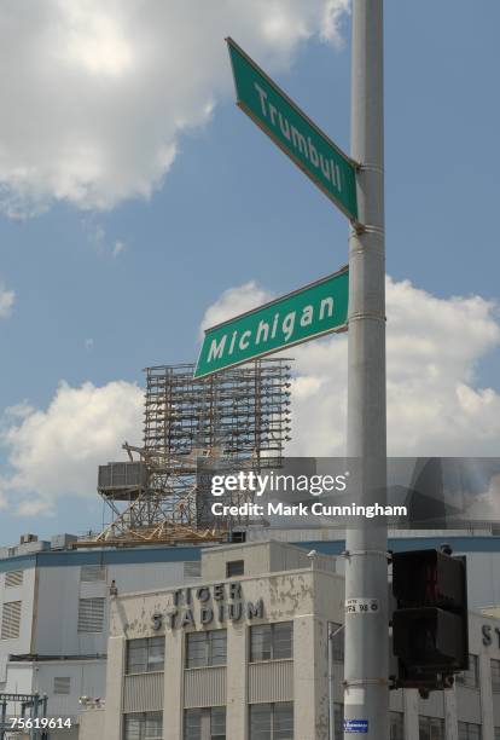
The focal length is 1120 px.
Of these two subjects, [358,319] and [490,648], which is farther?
[490,648]

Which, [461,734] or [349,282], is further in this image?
[461,734]

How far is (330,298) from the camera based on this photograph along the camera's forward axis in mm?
7973

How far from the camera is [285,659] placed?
4766 centimetres

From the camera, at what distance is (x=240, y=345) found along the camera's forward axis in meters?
8.42

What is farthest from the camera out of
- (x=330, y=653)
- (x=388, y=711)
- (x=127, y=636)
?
(x=127, y=636)

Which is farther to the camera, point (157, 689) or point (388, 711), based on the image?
point (157, 689)

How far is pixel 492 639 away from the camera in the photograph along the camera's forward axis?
5597 cm

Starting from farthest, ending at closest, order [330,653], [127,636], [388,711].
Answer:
[127,636]
[330,653]
[388,711]

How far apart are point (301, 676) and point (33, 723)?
85.7 ft

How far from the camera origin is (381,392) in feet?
24.1

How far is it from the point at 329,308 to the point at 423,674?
8.54 ft

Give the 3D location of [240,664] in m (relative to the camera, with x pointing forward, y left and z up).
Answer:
(48.91, 0.40, -12.87)

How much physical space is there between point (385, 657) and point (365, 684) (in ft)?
0.70

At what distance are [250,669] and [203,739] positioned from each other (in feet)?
13.2

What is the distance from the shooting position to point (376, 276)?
7.62m

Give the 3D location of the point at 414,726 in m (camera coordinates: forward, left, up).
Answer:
(50.41, -7.44, -16.05)

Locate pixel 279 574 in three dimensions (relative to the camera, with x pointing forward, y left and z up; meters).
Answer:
(48.75, -1.29, -8.93)

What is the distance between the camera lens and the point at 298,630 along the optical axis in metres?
47.3

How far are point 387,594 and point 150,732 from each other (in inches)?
1863

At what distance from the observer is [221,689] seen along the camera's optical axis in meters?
49.6

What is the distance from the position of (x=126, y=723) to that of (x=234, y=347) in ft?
156

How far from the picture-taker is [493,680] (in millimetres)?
55969
